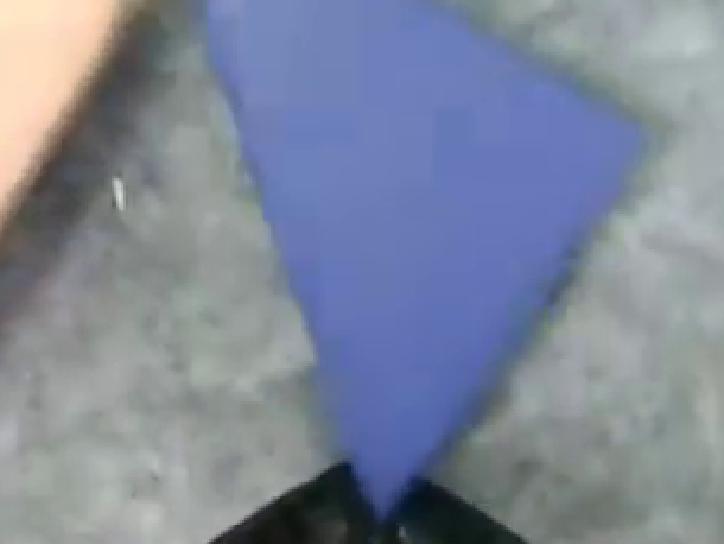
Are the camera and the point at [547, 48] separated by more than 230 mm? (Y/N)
N
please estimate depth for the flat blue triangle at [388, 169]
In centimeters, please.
approximately 10.6 cm
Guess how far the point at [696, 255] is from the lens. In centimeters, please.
approximately 11.7 cm
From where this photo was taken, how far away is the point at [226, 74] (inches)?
approximately 4.1 in
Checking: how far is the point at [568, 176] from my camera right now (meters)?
approximately 0.108 m
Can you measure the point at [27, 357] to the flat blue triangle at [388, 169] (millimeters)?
approximately 46 mm
